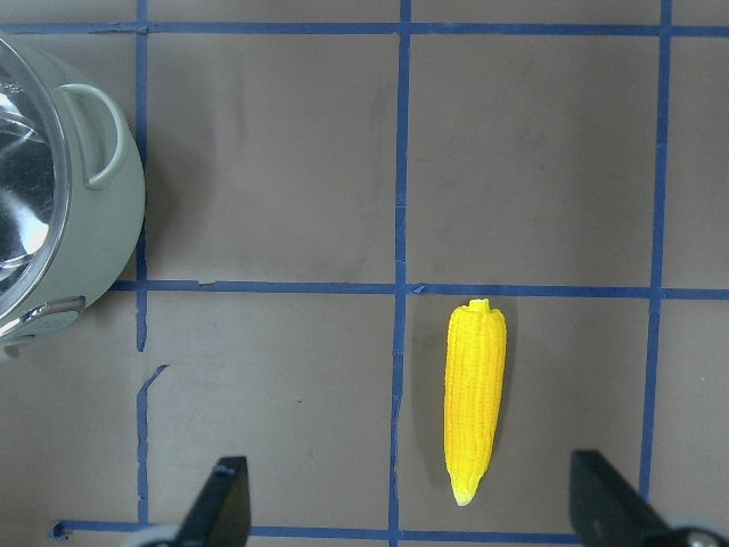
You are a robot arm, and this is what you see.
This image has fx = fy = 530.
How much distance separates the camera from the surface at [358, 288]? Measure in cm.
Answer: 49.6
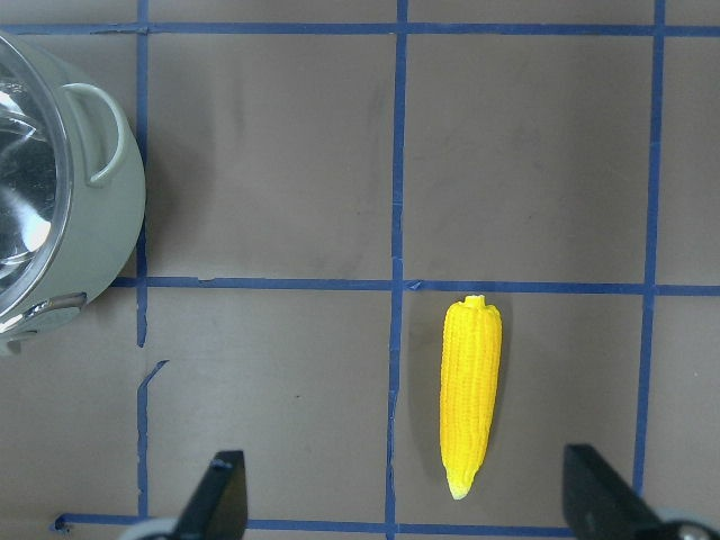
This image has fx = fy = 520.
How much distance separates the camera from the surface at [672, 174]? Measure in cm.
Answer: 48.2
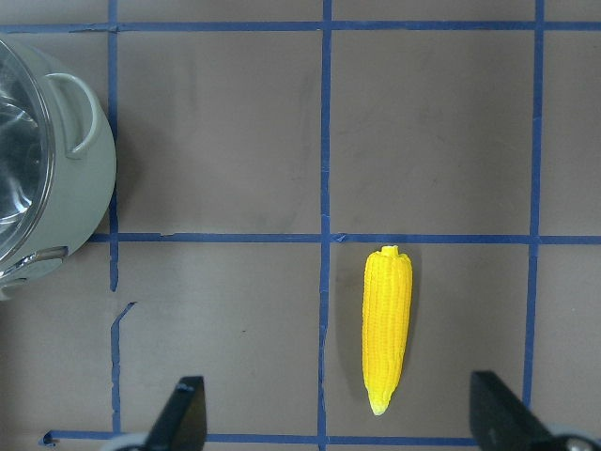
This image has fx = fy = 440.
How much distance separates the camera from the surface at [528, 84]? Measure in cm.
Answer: 48.4
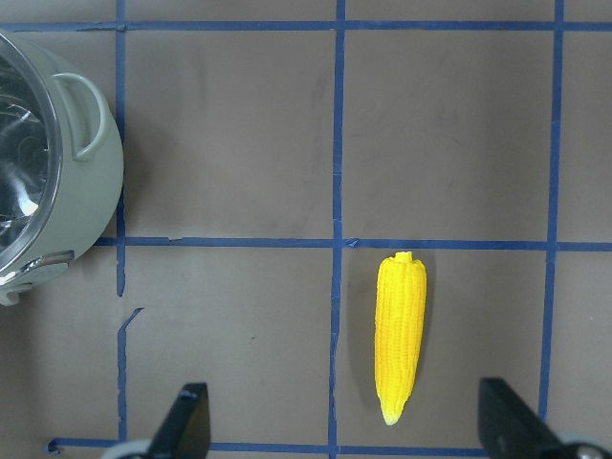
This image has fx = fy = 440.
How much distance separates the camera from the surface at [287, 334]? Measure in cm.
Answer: 50.3
